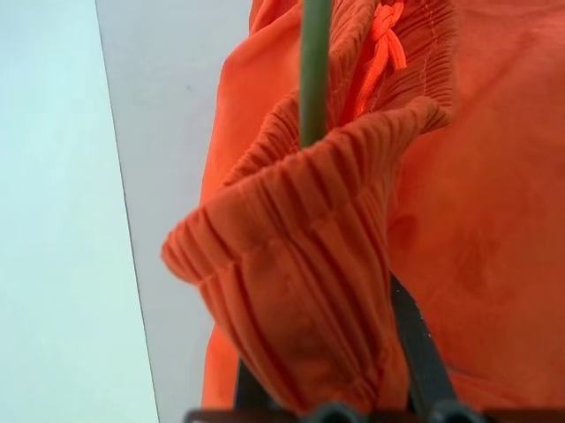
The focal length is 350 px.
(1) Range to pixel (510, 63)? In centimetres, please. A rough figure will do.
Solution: 14 centimetres
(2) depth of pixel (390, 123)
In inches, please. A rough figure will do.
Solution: 3 inches
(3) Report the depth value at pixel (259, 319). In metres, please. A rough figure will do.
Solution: 0.07 metres
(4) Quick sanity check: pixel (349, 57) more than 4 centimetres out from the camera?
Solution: yes
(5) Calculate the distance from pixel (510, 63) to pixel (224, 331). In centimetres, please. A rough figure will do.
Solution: 15 centimetres
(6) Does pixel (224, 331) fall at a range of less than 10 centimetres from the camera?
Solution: yes
